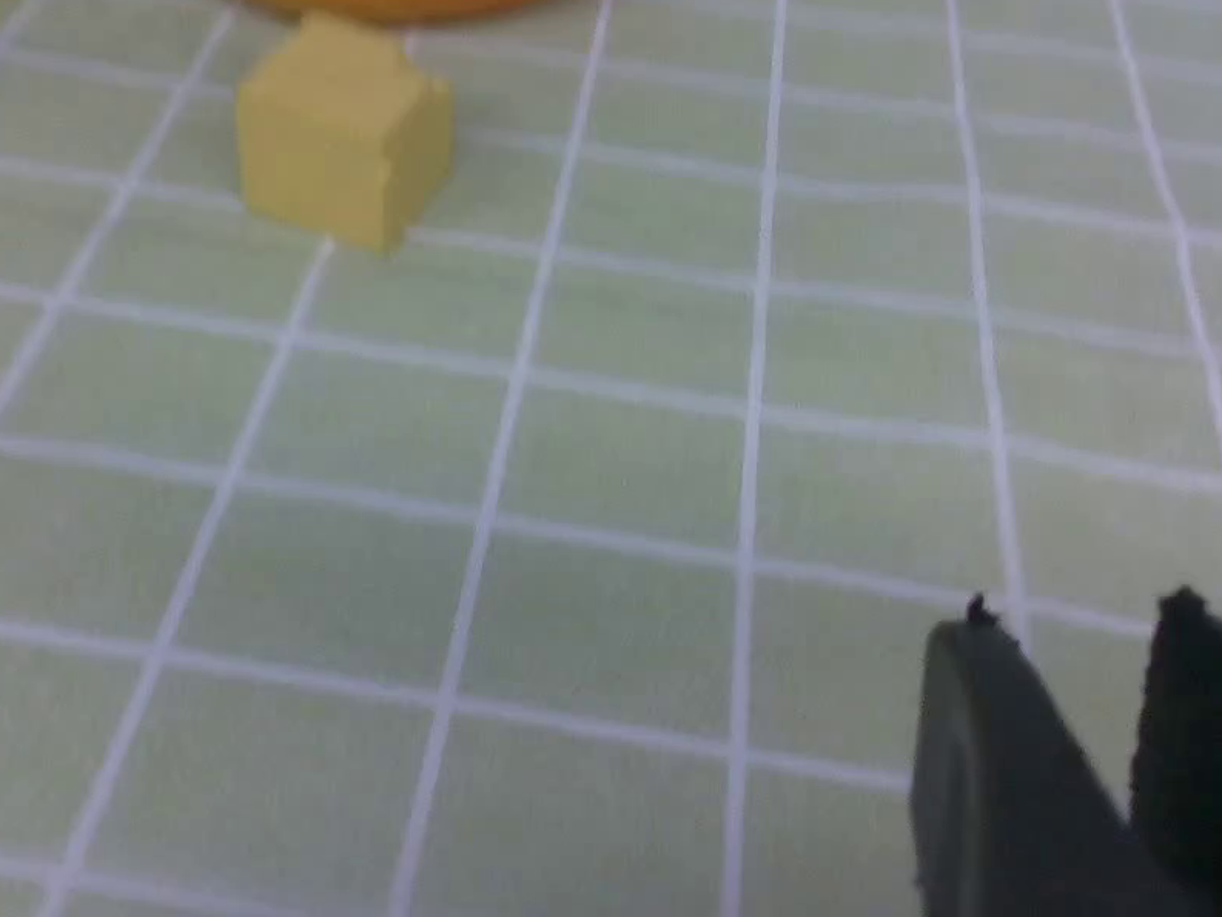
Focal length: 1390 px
Q1. Does the yellow cube at 344,113 have a width larger than 3 in?
A1. No.

Q2. Without touching the camera, which way should the yellow cube at 344,113 be moved sideways so that it's centred horizontally in the frame?
A2. Right.

